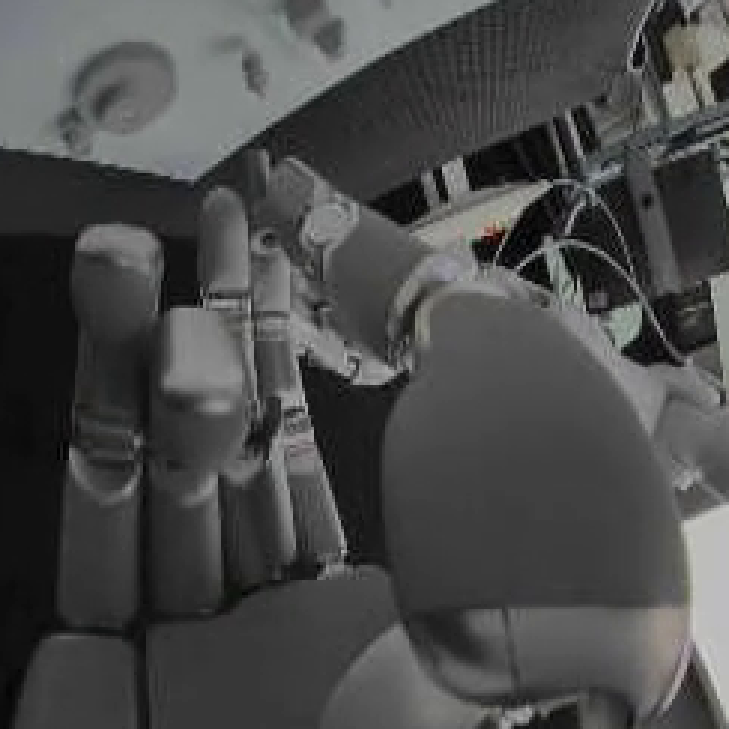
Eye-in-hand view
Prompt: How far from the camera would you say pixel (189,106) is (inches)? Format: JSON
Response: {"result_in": 10}

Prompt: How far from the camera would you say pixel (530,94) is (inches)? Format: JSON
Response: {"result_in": 18}

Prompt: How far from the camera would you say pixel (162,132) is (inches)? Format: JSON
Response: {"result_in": 10}

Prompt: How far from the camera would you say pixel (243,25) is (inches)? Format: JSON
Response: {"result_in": 8}

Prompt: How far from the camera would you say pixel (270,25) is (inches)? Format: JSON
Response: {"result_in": 8}

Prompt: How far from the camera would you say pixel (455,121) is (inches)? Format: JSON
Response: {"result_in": 19}

